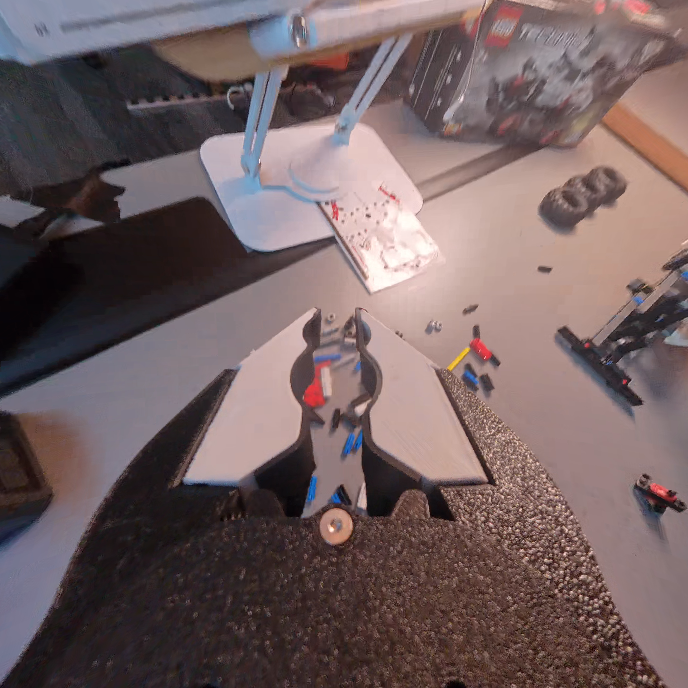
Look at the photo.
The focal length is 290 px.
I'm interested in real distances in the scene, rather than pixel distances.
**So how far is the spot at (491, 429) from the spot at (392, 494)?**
I get 31 millimeters.

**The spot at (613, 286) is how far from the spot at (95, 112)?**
About 1847 millimeters, straight-line.

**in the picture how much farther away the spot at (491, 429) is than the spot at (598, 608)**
Something like 30 millimeters.

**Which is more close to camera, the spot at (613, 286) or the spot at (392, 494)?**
It looks like the spot at (392, 494) is nearer.

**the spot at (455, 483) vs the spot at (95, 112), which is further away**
The spot at (95, 112), it's more distant.

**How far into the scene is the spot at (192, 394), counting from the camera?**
223 millimeters, roughly.

